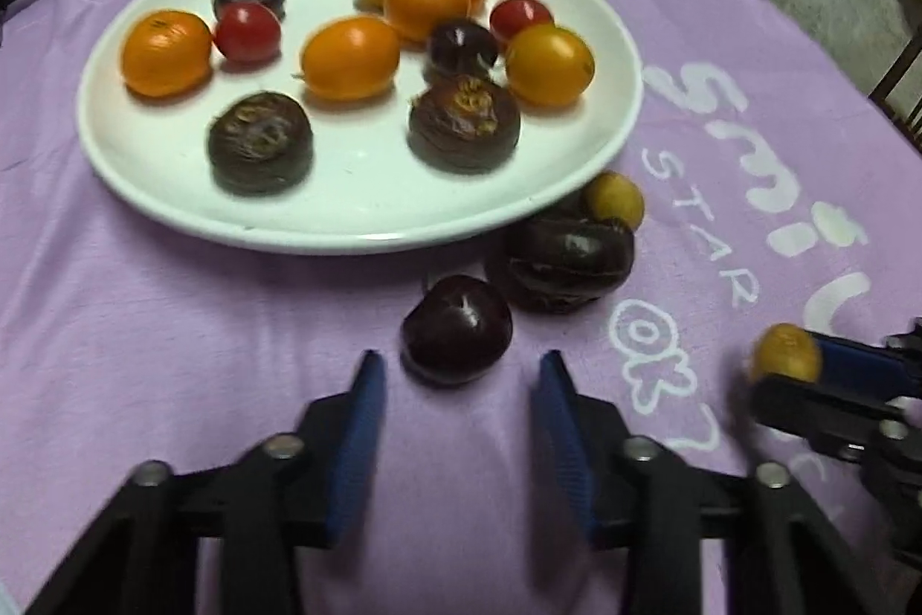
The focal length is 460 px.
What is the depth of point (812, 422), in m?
0.093
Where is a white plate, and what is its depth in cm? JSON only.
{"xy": [355, 212], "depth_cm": 14.9}
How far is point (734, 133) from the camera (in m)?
0.214
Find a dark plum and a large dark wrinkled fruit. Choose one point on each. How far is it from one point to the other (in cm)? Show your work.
Dark plum: pixel (458, 329), depth ≈ 11.5 cm
Large dark wrinkled fruit: pixel (561, 256), depth ≈ 12.4 cm
Offset in the image plane ≈ 3.4 cm
Depth offset = 12.4 - 11.5 = 0.9 cm
Straight-line distance = √(offset in the image plane² + depth offset²) = √(3.4² + 0.9²) = 3.5 cm
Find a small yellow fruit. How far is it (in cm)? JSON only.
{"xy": [614, 200], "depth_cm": 15.1}
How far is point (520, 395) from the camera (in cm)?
12.9
